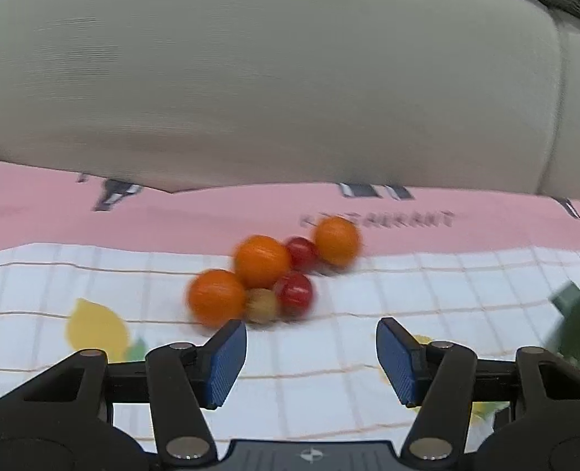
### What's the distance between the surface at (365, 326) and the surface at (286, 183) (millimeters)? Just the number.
202

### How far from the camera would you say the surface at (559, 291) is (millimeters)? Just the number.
250

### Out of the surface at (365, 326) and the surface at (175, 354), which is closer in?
surface at (175, 354)

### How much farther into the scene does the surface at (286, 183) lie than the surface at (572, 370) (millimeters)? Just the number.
380

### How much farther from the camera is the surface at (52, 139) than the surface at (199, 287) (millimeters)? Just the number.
117

